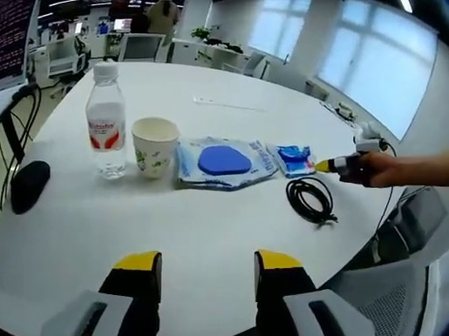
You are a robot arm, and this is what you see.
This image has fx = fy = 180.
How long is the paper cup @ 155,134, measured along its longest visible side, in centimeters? 9.4 cm
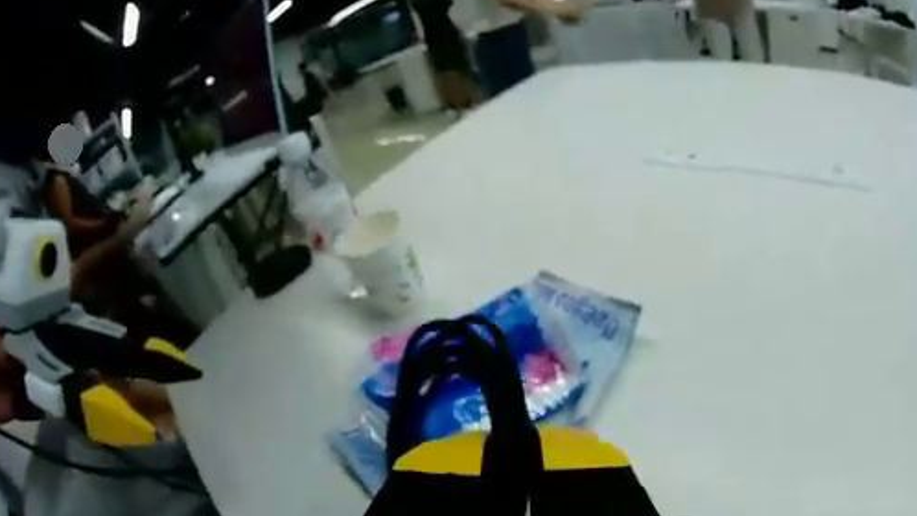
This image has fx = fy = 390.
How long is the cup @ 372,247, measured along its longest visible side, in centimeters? 9.5 cm
